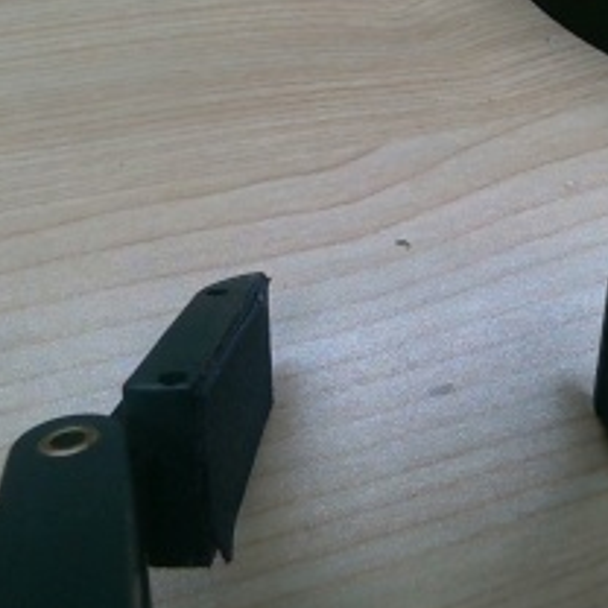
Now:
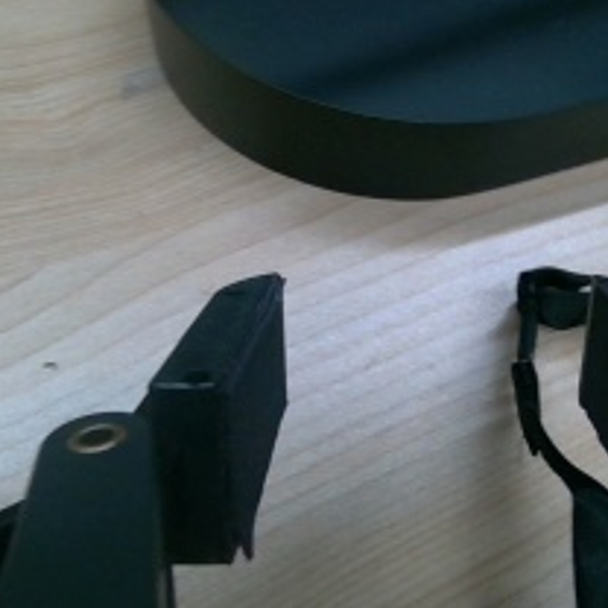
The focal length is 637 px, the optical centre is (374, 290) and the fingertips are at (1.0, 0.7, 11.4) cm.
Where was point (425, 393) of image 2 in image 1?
out of view
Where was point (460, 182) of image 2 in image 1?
out of view
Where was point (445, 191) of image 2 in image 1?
out of view
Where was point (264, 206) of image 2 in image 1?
out of view
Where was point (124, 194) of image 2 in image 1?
[469, 77]
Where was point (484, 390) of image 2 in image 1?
out of view
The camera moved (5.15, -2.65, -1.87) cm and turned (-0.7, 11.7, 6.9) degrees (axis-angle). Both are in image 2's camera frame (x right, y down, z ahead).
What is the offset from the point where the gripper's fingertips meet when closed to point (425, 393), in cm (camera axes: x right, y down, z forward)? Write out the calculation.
Match in image 1: out of view, so can't triangulate
Depth by eye ~ 14.8 cm
Right of the camera = (x - centre x) * depth / focal length = (425 - 374) * 14.8 / 637 = 1.2 cm
Down from the camera = (y - centre y) * depth / focal length = (393 - 290) * 14.8 / 637 = 2.4 cm
Offset = (right, down, depth) - fingertips = (1.2, 2.4, 14.8) - (1.0, 0.7, 11.4) = (0.2, 1.7, 3.4) cm
Between the fingers? no
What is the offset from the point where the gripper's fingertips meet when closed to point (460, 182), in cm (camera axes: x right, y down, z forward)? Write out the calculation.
Match in image 1: out of view, so can't triangulate
Depth by eye ~ 17.2 cm
Right of the camera = (x - centre x) * depth / focal length = (460 - 374) * 17.2 / 637 = 2.3 cm
Down from the camera = (y - centre y) * depth / focal length = (182 - 290) * 17.2 / 637 = -2.9 cm
Offset = (right, down, depth) - fingertips = (2.3, -2.9, 17.2) - (1.0, 0.7, 11.4) = (1.3, -3.6, 5.8) cm
Between the fingers? no
